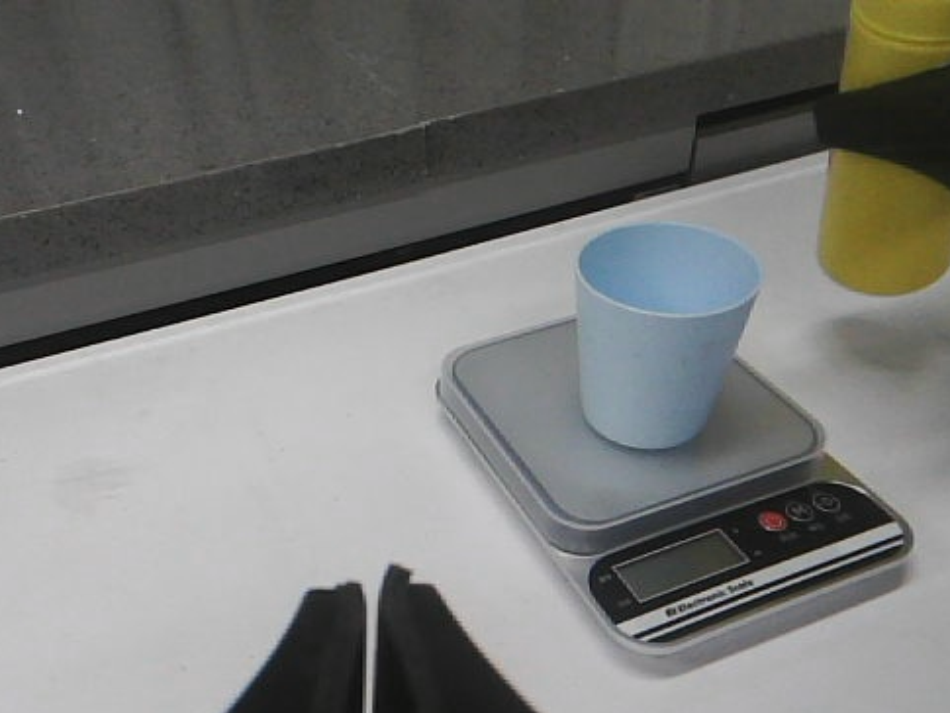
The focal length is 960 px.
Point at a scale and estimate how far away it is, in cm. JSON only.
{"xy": [704, 547], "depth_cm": 42.0}
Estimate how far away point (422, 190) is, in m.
0.64
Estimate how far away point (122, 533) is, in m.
0.48
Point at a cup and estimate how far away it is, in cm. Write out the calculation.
Position in the image: (665, 288)
Edges: (668, 222), (668, 447)
Size in pixels = 447 - 222 = 225 px
Real size ≈ 10.1 cm
Depth = focal length * real size / size in pixels = 960 * 10.1 / 225 = 43.1 cm
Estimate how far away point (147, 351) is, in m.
0.60
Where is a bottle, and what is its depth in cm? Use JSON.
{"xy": [892, 226], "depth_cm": 44.3}
